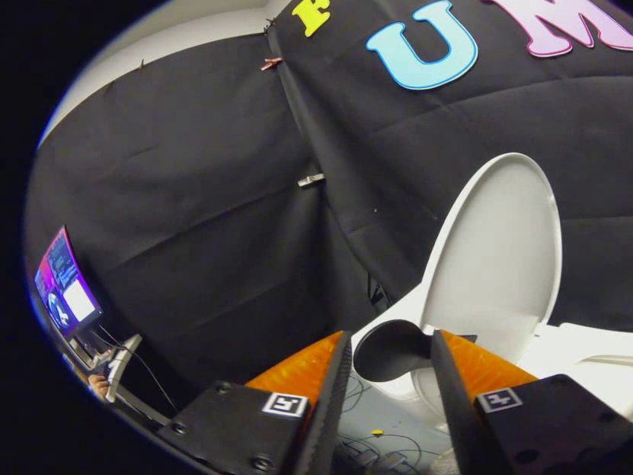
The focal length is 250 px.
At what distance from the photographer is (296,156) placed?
4.114 ft

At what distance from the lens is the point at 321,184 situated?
1.340m

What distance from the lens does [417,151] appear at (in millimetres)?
768

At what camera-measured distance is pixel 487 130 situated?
1.669 feet

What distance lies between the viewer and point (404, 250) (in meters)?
1.170

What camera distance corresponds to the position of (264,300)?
1156mm

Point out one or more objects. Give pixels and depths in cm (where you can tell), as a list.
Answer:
- small clip (312, 179): 130.4 cm
- white toilet lid (497, 257)
- lit monitor (64, 283)

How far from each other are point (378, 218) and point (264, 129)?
0.792 m

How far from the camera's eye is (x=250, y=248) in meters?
1.139

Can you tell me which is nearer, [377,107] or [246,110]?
[377,107]

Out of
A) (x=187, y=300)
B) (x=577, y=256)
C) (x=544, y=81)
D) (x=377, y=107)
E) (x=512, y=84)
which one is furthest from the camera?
(x=187, y=300)

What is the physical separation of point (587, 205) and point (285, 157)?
1.271 meters

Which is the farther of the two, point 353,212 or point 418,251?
point 353,212

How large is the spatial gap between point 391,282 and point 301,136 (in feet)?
3.431

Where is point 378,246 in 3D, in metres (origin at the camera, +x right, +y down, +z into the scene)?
(0.325, 0.056, 1.277)

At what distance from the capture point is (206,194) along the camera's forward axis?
1.030 metres

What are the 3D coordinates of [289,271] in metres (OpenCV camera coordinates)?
(-0.138, 0.188, 1.235)

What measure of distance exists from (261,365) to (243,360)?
0.362 feet
